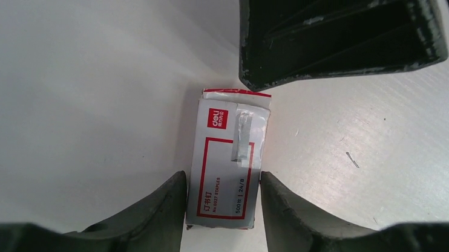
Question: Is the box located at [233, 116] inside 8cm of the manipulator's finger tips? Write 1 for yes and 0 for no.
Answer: 1

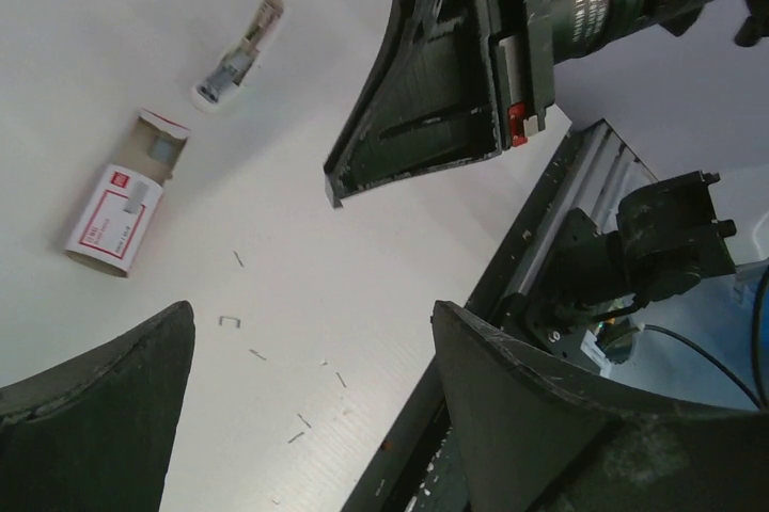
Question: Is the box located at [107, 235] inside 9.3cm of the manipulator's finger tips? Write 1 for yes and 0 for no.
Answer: 0

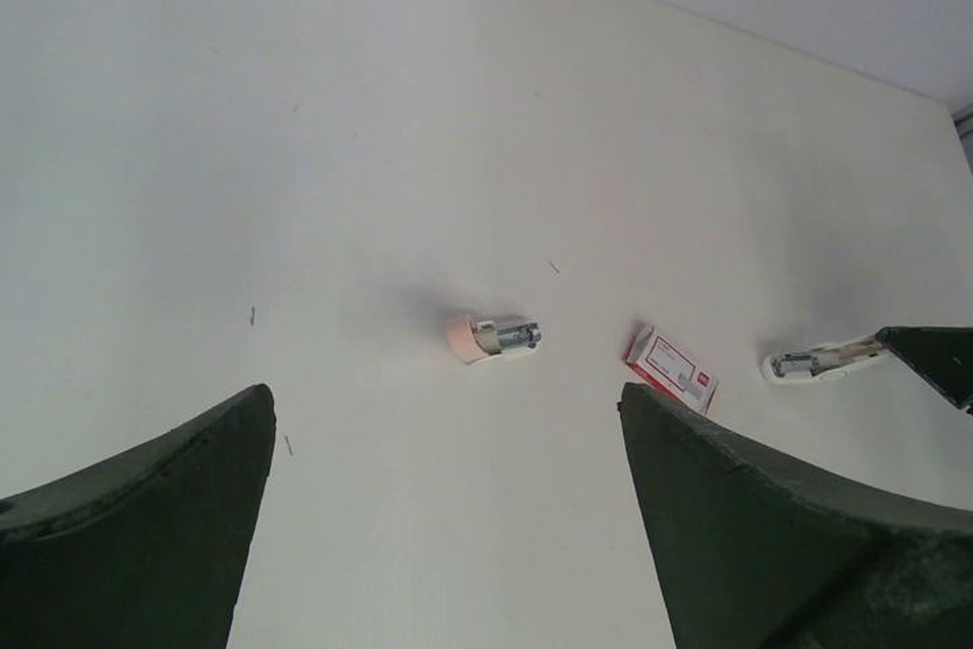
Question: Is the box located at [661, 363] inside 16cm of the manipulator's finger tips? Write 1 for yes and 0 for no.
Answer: 0

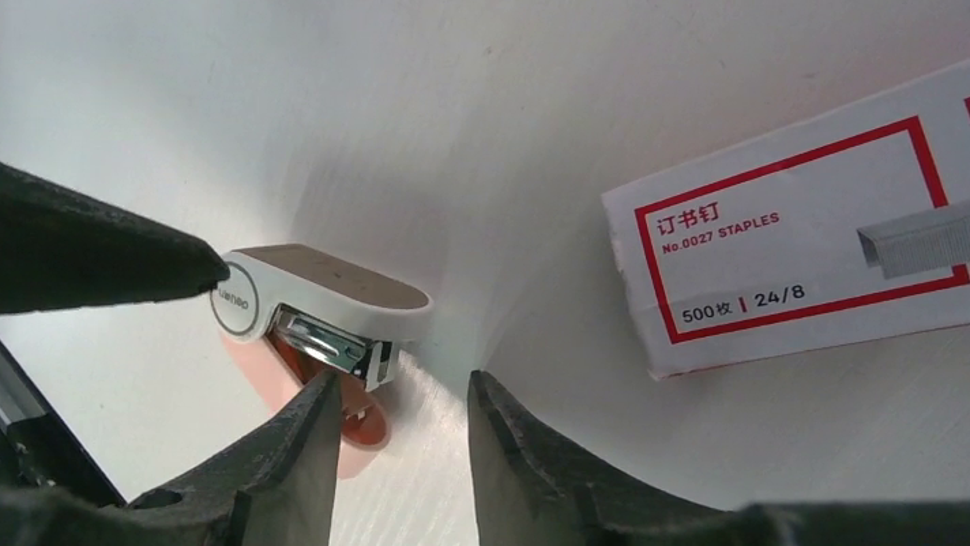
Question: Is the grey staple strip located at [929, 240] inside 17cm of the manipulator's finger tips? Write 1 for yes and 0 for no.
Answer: 1

